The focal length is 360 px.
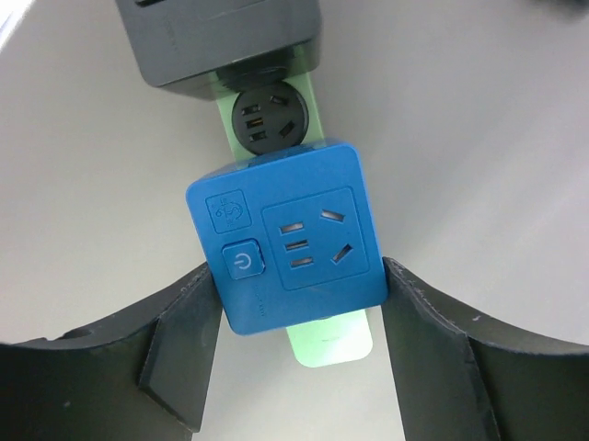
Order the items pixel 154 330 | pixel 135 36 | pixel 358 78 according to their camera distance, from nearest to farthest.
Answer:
1. pixel 154 330
2. pixel 135 36
3. pixel 358 78

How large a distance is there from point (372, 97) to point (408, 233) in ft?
0.277

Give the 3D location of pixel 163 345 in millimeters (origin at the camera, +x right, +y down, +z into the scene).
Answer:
(-32, 30, 85)

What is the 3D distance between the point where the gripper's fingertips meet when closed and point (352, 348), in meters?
0.071

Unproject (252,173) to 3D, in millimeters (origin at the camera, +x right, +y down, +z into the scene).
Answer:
(-15, -15, 116)

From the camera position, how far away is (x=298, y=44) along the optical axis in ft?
0.334

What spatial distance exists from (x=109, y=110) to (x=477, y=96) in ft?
0.691

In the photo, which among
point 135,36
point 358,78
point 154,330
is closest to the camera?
point 154,330

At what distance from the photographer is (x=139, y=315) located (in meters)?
0.087

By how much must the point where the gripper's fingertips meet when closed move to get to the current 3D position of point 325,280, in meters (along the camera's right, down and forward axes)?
(0.008, 0.002, -0.024)

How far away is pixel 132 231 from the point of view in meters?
0.215

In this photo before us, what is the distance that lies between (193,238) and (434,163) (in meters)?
0.152

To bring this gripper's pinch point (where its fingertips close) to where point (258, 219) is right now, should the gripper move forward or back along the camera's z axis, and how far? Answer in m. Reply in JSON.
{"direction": "back", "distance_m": 0.030}

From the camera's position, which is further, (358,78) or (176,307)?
(358,78)

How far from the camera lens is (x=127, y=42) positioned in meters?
0.193

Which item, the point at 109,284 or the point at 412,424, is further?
the point at 109,284

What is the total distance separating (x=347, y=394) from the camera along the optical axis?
0.804 feet

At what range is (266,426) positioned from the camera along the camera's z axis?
0.248m

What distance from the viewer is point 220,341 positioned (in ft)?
0.764

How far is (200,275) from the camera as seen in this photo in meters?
0.121

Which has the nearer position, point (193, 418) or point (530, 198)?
point (193, 418)

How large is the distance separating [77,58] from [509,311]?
0.304 metres

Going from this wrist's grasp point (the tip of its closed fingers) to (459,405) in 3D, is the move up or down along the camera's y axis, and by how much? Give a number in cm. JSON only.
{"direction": "down", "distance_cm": 1.9}

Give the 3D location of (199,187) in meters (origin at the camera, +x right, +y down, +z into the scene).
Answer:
(-0.033, -0.011, 0.118)

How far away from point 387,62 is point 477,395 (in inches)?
7.22

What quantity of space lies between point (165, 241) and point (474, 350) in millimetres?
189

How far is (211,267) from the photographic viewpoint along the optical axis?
0.418 feet
